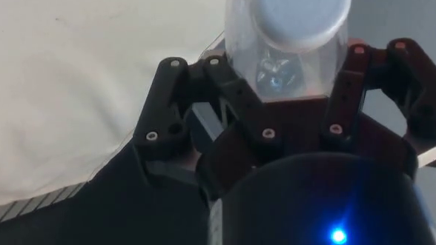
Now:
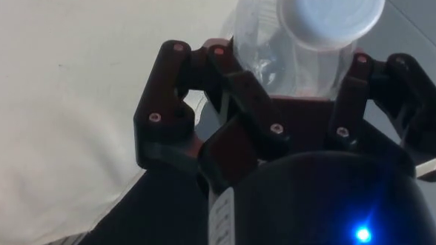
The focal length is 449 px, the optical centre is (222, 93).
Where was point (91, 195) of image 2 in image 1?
[90, 148]
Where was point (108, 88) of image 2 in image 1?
[108, 42]
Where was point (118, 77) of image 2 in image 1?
[118, 30]
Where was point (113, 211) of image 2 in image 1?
[111, 162]
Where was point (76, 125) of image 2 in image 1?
[75, 79]
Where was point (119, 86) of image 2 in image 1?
[118, 40]
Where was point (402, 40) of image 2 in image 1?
out of view
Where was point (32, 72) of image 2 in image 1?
[28, 25]
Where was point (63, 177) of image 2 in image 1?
[62, 130]
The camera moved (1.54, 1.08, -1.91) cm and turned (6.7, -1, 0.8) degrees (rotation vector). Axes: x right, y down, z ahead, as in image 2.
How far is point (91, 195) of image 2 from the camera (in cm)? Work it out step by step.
In image 1: (90, 148)
Lens distortion: small
Corrected for the turn = (90, 148) rotated by (-6.7, 1, -0.8) degrees = (97, 204)
Parallax in y = 204 − 195 = 9 px, too small to triangulate
Depth by eye ≈ 83.7 cm
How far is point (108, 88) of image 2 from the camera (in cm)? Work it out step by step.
In image 1: (108, 42)
Lens distortion: small
Corrected for the turn = (108, 42) rotated by (-6.7, 1, -0.8) degrees = (117, 96)
Parallax in x = 117 − 108 = 9 px, too small to triangulate
Depth by eye ≈ 58.5 cm
